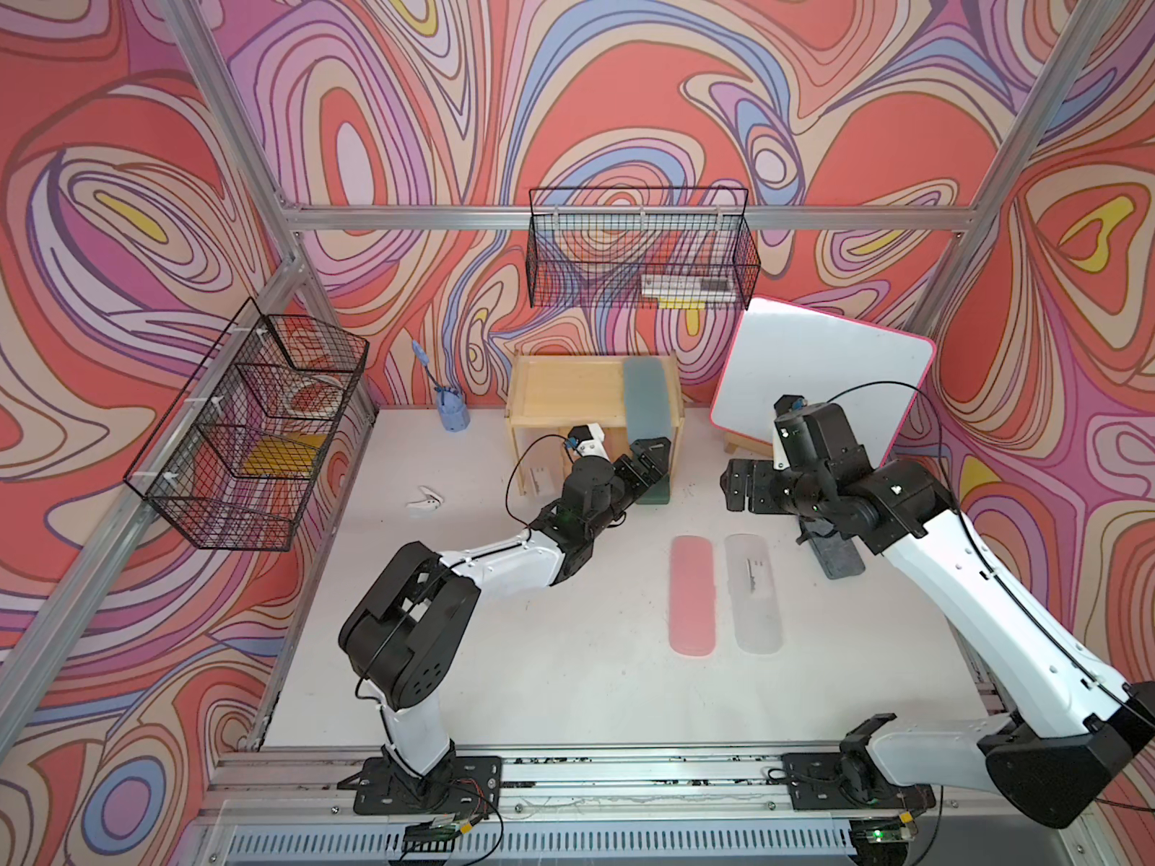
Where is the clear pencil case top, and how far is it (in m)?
(755, 605), 0.924 m
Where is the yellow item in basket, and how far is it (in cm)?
(286, 457), 73.2 cm
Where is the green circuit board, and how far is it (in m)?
(439, 833), 0.714 m
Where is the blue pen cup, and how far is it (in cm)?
(453, 404), 113.0 cm
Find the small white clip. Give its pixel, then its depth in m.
(432, 501), 1.044 m
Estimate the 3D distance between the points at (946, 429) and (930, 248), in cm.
33.7
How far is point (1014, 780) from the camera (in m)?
0.439
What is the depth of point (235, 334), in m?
0.802
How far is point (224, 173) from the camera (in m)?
0.796
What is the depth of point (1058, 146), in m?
0.773
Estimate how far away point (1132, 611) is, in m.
0.662
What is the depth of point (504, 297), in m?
1.055
